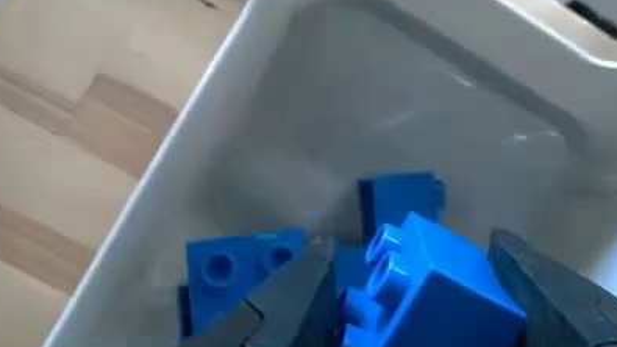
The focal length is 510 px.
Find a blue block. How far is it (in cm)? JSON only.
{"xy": [433, 322], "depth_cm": 7.9}
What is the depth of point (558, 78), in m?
0.169
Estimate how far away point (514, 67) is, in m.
0.177
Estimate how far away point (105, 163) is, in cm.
17.4
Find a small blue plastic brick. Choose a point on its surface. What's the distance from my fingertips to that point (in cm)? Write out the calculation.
Where the fingertips would meet: pixel (410, 255), depth ~ 10.9 cm
Small blue plastic brick: pixel (402, 193), depth ~ 15.8 cm
Forward = object depth - fingertip depth = 15.8 - 10.9 = 4.9 cm
Right of the fingertips ~ 0.2 cm
Down from the fingertips ~ -1.1 cm
Total distance = sqrt(forward**2 + right**2 + down**2) = sqrt(4.9**2 + 0.2**2 + (-1.1)**2) = 5.0 cm
